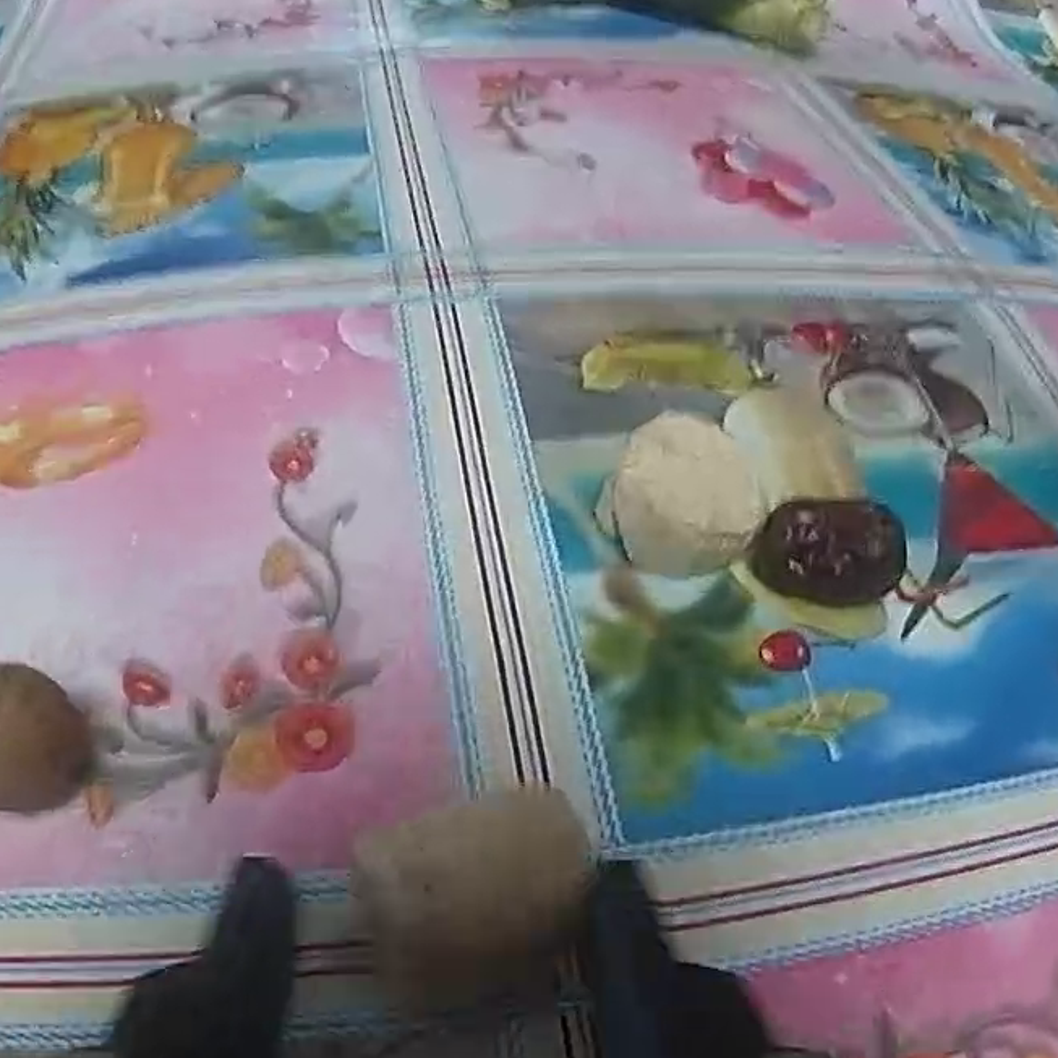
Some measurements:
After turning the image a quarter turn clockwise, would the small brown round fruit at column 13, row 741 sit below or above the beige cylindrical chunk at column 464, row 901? Above.
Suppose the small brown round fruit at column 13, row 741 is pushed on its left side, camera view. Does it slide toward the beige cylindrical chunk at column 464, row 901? Yes.
